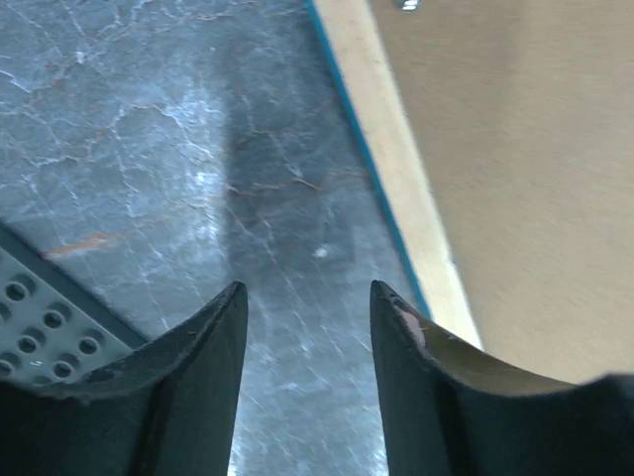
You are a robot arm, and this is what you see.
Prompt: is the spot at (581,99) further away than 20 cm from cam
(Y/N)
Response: N.

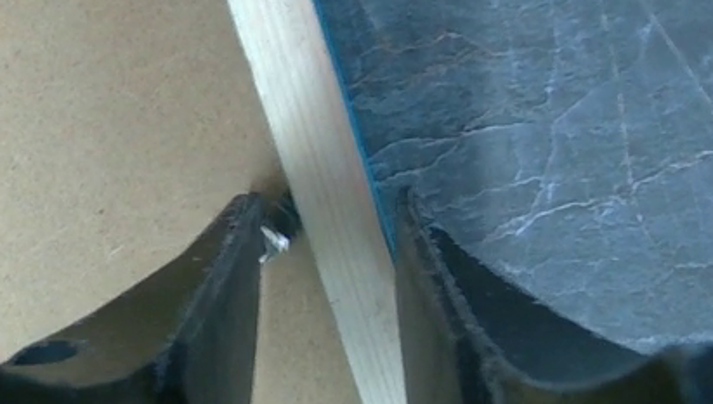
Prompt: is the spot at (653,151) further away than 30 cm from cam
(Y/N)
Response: N.

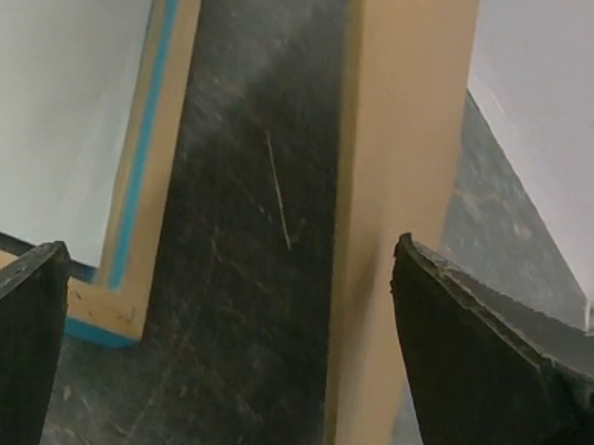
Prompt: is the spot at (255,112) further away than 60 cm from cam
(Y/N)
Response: N.

